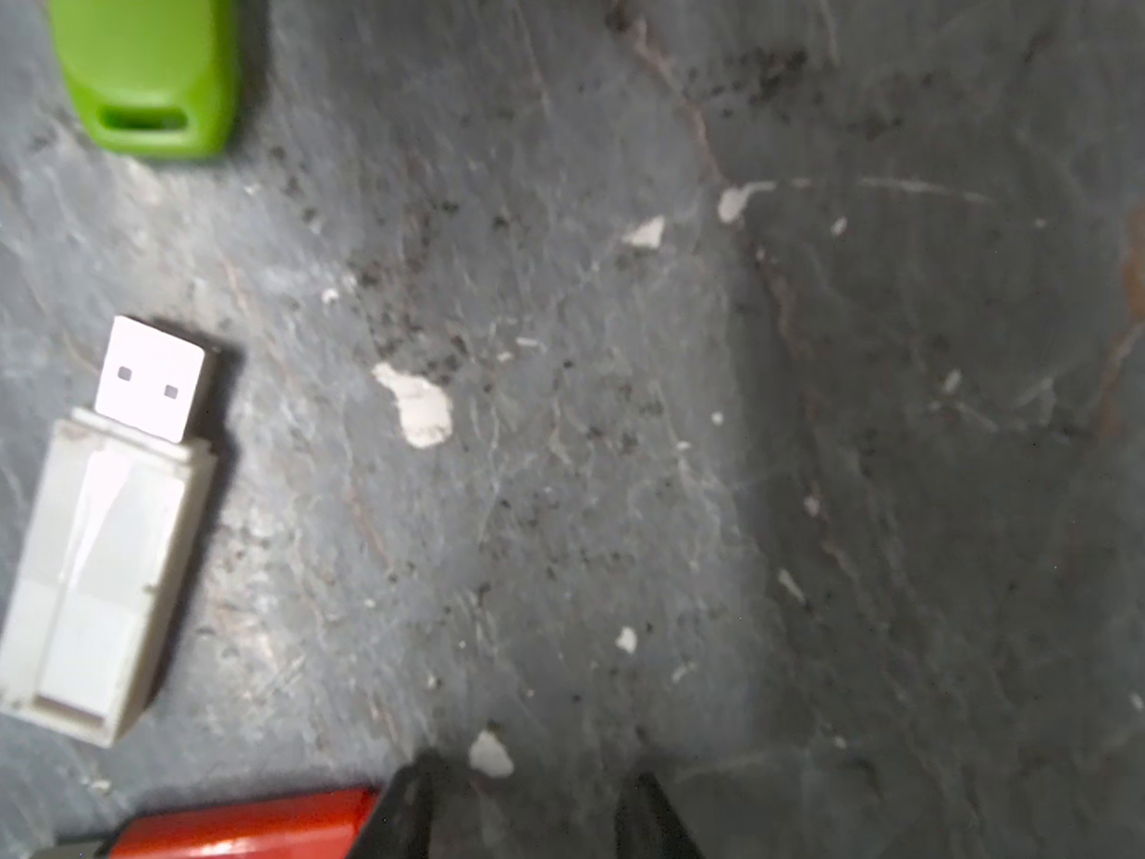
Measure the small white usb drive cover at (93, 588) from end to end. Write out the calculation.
Physical span ≈ 5.4 cm
Endpoints: (53, 729), (167, 333)
Span in pixels = √((167 - 53)² + (729 - 333)²) = 412 px
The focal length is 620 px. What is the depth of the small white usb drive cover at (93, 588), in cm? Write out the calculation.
Distance = focal length · physical span / span in pixels = 620 · 5.4 / 412 = 8.1 cm
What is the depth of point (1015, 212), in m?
0.089
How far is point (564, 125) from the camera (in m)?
0.084
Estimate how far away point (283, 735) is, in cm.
9.7
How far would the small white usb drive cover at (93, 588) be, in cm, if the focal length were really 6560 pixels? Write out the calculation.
Distance = focal length · physical span / span in pixels = 6560 · 5.4 / 412 = 86.0 cm
